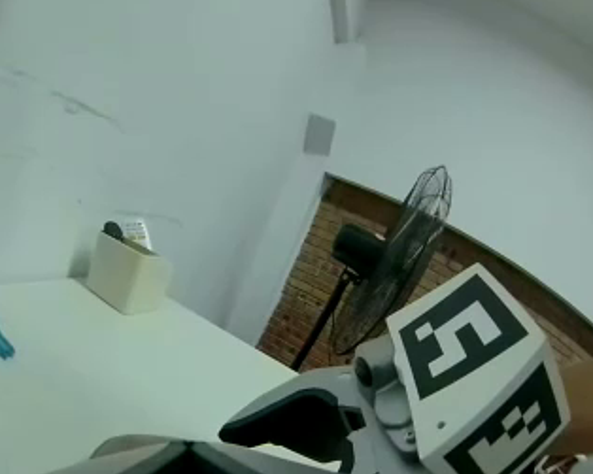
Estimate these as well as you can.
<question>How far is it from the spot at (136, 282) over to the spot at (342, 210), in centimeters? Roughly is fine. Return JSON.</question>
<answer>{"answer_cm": 157}</answer>
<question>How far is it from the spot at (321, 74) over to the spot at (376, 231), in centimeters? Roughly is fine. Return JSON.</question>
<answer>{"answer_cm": 90}</answer>
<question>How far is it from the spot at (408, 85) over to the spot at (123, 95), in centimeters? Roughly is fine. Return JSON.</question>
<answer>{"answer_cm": 165}</answer>
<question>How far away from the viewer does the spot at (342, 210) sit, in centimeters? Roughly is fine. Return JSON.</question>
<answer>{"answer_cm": 184}</answer>
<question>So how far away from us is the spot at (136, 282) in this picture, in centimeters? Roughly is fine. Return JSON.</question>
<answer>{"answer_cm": 37}</answer>
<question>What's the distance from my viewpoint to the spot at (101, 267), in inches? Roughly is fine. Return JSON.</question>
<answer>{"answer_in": 15}</answer>
